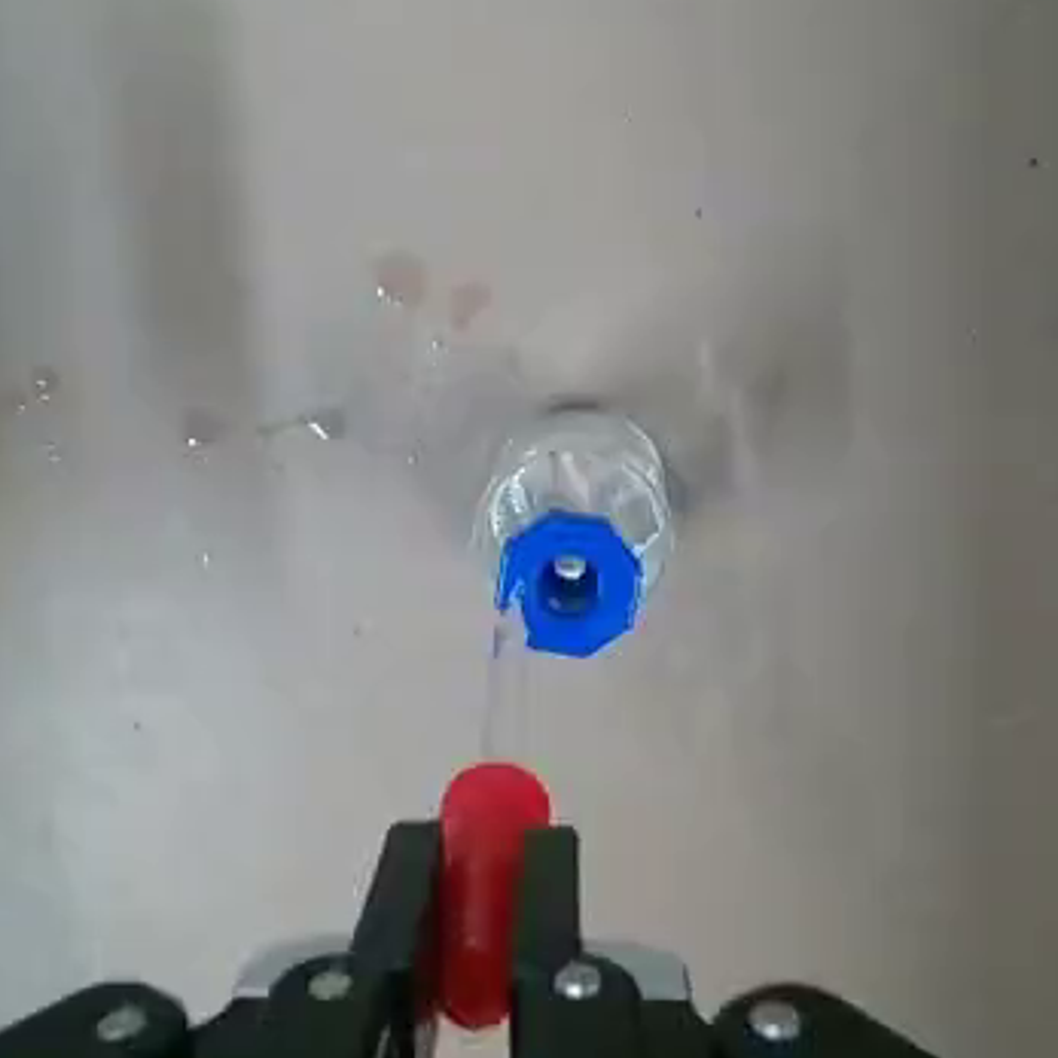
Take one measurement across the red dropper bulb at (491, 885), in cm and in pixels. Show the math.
True size ≈ 3.4 cm
Endpoints: (486, 1029), (497, 764)
Size in pixels = √((497 − 486)² + (1029 − 764)²) = 265 px
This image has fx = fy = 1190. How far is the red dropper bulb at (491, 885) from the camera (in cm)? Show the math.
Depth = focal length × true size / size in pixels = 1190 × 3.4 / 265 = 15.3 cm
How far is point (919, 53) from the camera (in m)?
0.357
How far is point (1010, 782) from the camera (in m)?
0.404
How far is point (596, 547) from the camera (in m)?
0.288
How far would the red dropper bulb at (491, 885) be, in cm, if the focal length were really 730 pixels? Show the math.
Depth = focal length × true size / size in pixels = 730 × 3.4 / 265 = 9.4 cm
